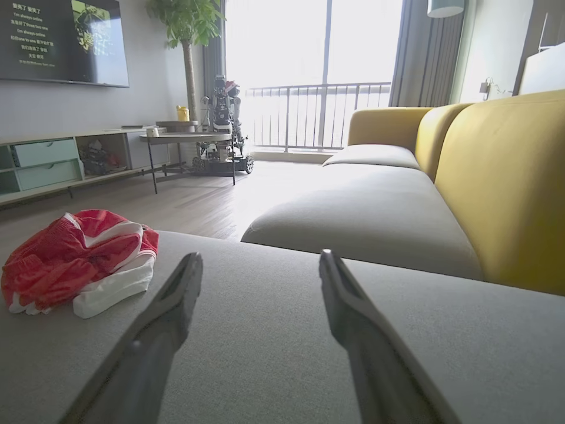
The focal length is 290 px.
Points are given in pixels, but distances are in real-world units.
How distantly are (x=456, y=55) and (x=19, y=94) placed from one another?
159.45 inches

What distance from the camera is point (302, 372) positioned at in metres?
0.271

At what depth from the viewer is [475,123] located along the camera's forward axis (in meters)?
1.039

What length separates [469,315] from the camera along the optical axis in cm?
36.6

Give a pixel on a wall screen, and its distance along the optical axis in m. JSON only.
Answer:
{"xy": [49, 37], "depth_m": 2.101}

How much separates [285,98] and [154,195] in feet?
8.446

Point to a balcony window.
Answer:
(291, 59)

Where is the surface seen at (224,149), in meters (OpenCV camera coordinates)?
(-0.673, -0.716, 3.374)

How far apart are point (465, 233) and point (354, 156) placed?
48.63 inches

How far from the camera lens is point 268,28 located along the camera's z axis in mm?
4035

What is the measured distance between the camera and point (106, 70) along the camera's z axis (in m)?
2.617

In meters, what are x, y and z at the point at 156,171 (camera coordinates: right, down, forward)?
(-1.401, -0.456, 3.151)

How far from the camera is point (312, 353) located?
0.293 meters

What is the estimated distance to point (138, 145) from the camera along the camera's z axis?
2.649 metres

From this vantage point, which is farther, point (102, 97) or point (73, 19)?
point (102, 97)

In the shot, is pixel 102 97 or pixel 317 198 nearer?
pixel 317 198

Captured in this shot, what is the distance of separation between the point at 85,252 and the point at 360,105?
400.1cm

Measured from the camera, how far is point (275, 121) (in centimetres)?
433.8

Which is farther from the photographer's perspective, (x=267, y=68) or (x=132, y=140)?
(x=267, y=68)
